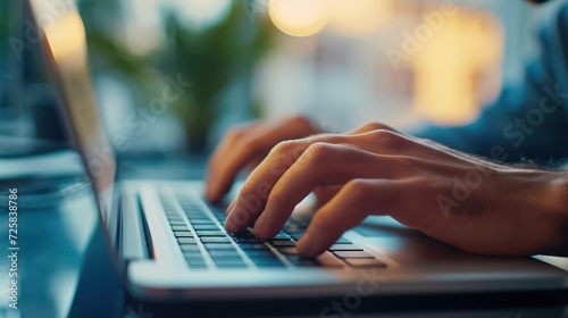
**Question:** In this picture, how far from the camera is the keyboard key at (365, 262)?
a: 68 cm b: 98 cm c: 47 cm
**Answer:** c

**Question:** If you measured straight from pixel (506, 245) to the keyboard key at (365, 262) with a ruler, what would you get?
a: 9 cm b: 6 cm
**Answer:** a

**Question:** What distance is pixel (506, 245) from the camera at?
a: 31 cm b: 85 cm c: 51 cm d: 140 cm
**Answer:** c

